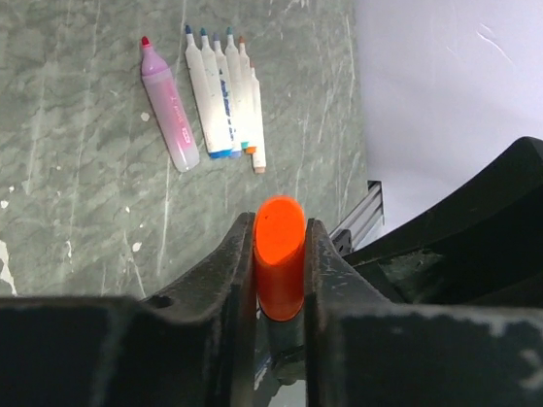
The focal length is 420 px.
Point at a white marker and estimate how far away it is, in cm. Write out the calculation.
Location: (208, 95)
Edges: (197, 46), (222, 156)
Size in pixels = sqrt((222 - 197)^2 + (156 - 46)^2) = 113 px
Actual size: about 9.6 cm
Depth = focal length * actual size / size in pixels = 420 * 9.6 / 113 = 35.7 cm
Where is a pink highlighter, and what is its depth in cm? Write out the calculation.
Location: (156, 76)
Edges: (142, 38), (191, 168)
Size in pixels = sqrt((191 - 142)^2 + (168 - 38)^2) = 139 px
Actual size: about 10.2 cm
Depth = focal length * actual size / size in pixels = 420 * 10.2 / 139 = 30.8 cm
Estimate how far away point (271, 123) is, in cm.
46.4
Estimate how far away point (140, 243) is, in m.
0.31
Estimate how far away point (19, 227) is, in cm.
23.1
